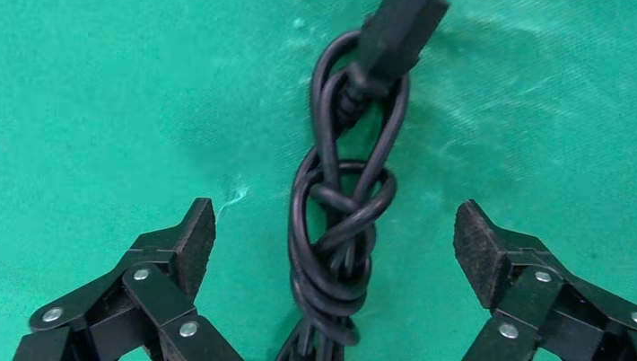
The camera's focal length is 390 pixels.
How far away does the surface at (209, 112) sit from the point where this was shot?
6.9 in

Find how much deeper the surface at (58, 263) is than the surface at (75, 49) in this image.
1.2 in

If you stretched a string from the surface at (504, 185) straight to the surface at (75, 49), how long would it be?
7.9 in

Work out how far the surface at (450, 18) is from the camera's viewpoint.
6.3 in

Find the distance between the surface at (504, 185) and the camera.
6.9 in

Is distance camera to the surface at (200, 12) smaller than 3 in?
no

If you stretched a string from the surface at (200, 12) straight to the surface at (248, 136), how long would it be?
2.2 in

the depth at the surface at (248, 136)?
7.0 in

